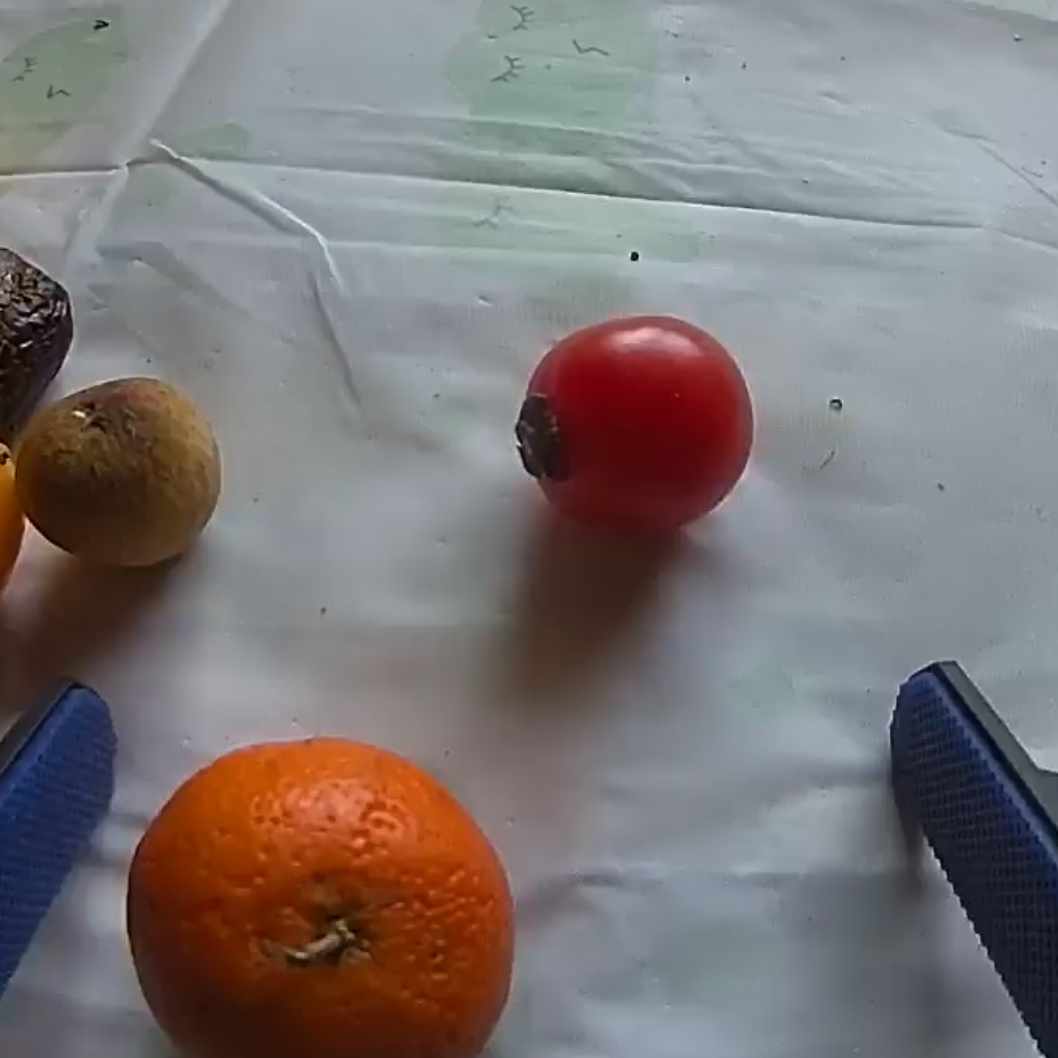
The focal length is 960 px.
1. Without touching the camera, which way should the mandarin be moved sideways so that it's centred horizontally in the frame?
right
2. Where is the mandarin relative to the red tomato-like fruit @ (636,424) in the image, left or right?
left
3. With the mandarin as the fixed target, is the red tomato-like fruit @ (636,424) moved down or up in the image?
down
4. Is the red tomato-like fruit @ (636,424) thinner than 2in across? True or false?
true
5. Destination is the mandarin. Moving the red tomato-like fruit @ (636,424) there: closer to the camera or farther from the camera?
closer
